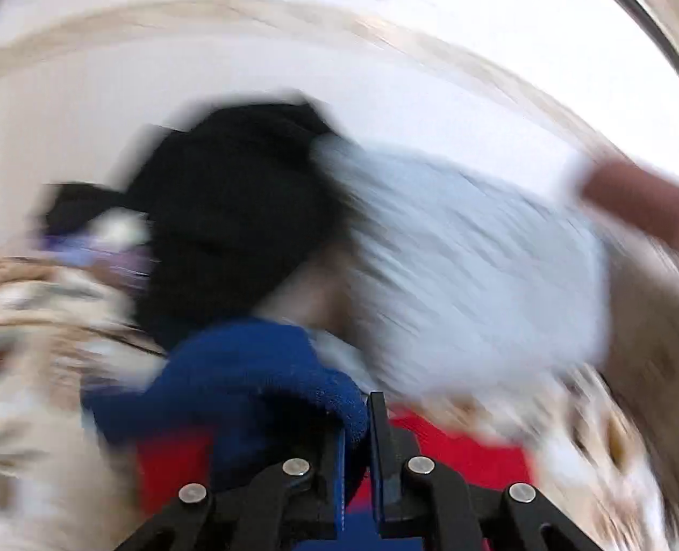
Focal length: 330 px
1. From this vantage point, how far off is the point at (141, 505)? No need to be exact.
~19 cm
2. How far do you reckon the point at (514, 347) is from the point at (495, 269)? No need to be exact.
~11 cm
3. How far does the point at (514, 347) lie from the point of view of this shot? No need to be exact.
~41 cm
4. depth from camera for the point at (500, 366)
No need to be exact.
~40 cm
5. Where along the depth axis is the point at (531, 431), counting from the camera? No need to be exact.
~36 cm
6. What's the spatial distance between the point at (470, 376) and the point at (531, 431)? No need to be exact.
~13 cm
7. I want to know how far the point at (566, 308) is from the point at (500, 366). No need to be exact.
~20 cm
8. Quick one: depth of the point at (495, 269)? No need to be exact.
~44 cm
